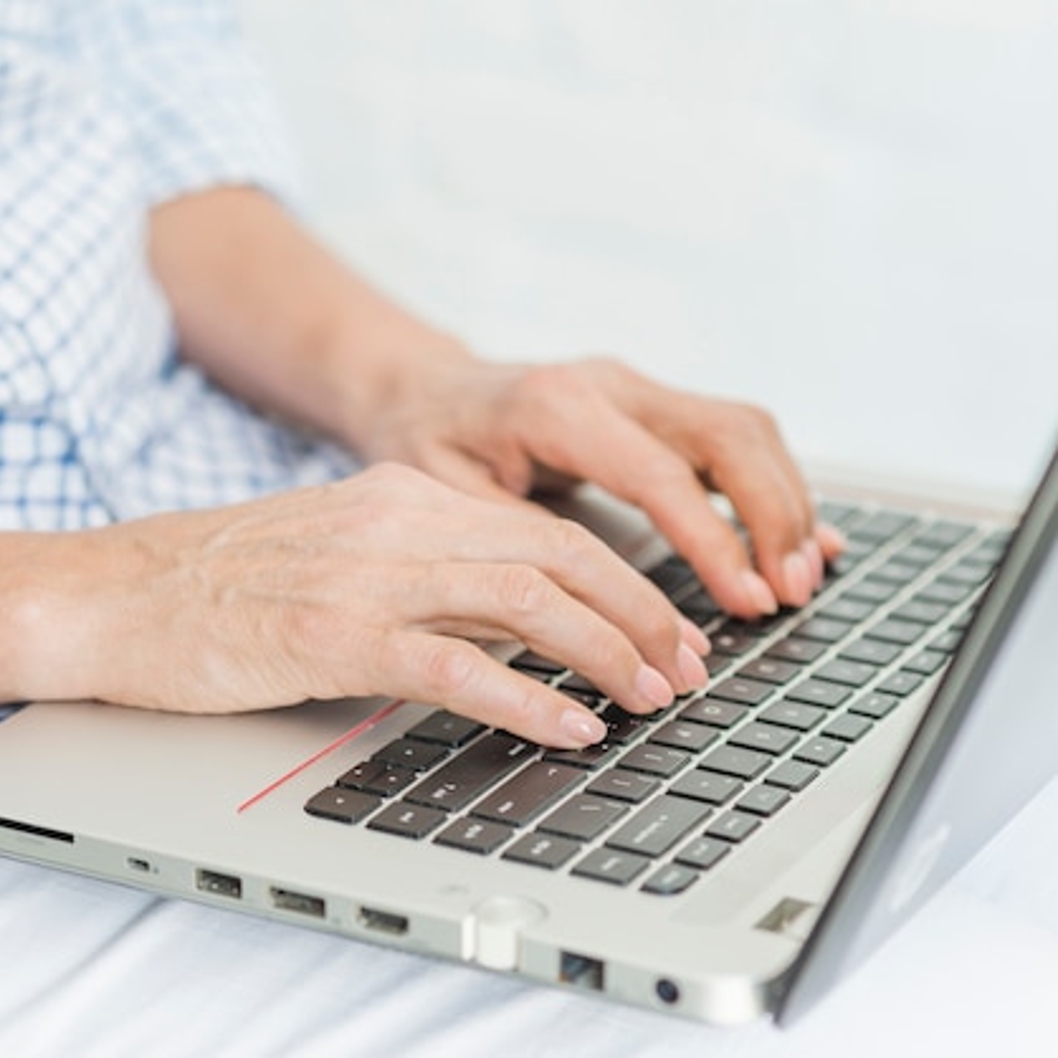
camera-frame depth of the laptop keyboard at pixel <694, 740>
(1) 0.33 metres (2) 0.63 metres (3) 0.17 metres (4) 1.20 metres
4
